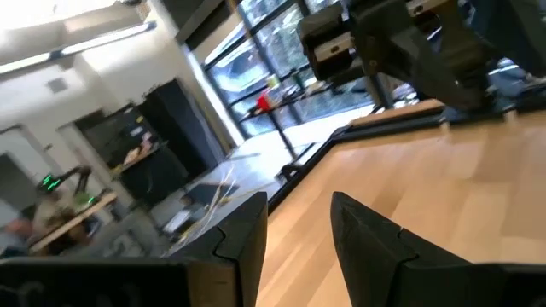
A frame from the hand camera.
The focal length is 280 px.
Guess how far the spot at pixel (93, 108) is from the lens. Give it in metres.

3.84 m.

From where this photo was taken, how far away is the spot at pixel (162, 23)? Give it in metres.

4.31 m.

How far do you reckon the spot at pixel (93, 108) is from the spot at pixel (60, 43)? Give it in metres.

0.87 m.

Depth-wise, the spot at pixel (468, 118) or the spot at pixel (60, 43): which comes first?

The spot at pixel (468, 118).

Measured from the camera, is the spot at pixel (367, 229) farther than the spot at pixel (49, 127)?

No.

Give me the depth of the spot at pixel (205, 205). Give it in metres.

3.50 m.

